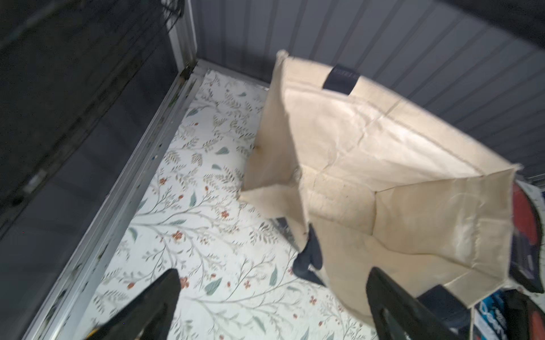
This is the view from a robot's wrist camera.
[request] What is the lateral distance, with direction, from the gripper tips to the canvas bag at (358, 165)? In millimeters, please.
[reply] 172mm right
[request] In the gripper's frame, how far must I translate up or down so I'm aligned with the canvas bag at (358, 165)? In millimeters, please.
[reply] 79mm down
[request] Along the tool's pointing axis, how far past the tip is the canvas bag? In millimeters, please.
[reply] 282mm
